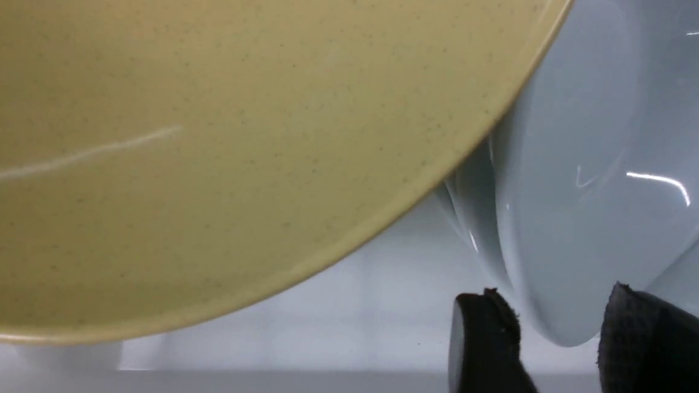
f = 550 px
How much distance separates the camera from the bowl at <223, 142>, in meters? roughly 0.157 meters
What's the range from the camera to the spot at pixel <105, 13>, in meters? roughly 0.181 meters
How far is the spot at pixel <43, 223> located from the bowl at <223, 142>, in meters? roughly 0.050 meters
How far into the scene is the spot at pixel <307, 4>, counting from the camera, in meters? roughly 0.167 meters
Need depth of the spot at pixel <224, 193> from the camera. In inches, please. roughly 5.6 inches
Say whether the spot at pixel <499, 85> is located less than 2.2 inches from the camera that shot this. no
